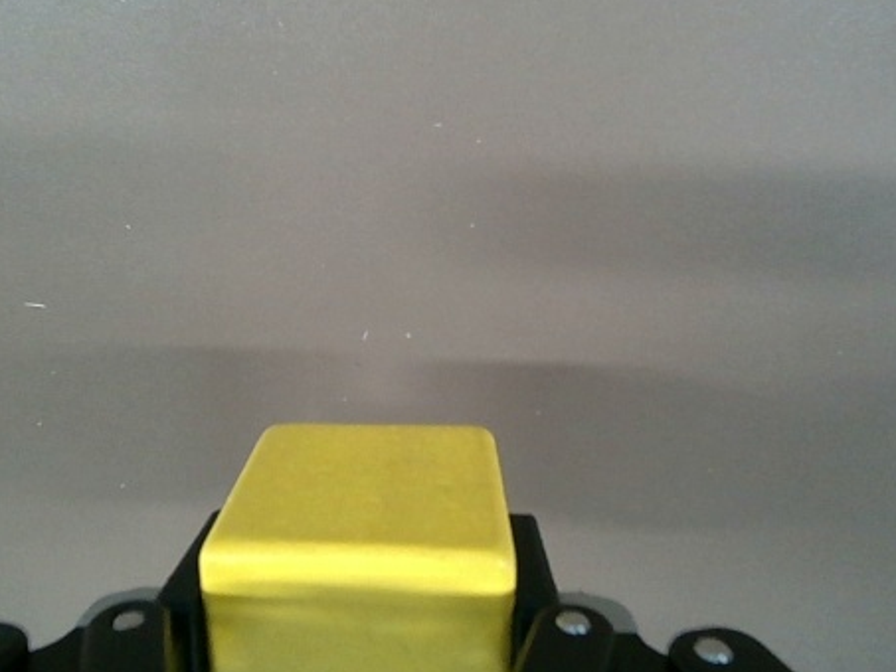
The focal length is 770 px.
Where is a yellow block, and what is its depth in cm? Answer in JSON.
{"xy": [358, 552], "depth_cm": 12.3}
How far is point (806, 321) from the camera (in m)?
0.240
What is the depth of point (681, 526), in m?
0.263
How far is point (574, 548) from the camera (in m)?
0.267
